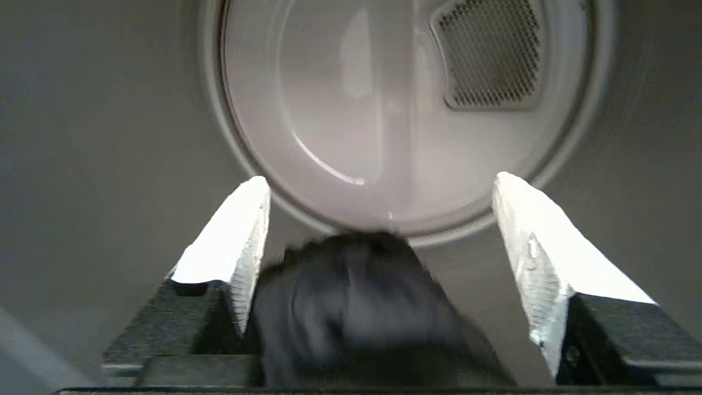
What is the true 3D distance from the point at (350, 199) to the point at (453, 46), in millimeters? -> 325 mm
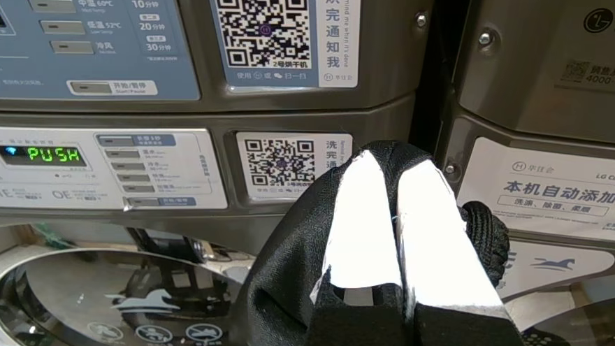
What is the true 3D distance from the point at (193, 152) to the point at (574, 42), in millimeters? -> 303 mm
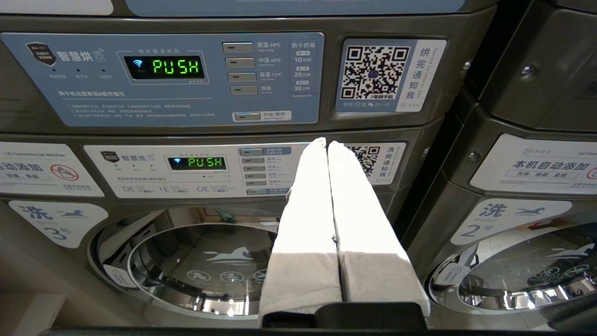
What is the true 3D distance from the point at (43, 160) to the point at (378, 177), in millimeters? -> 441 mm
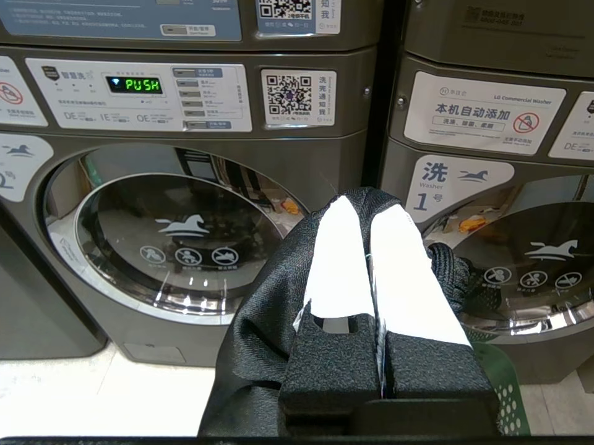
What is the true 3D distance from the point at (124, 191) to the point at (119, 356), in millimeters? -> 762 mm
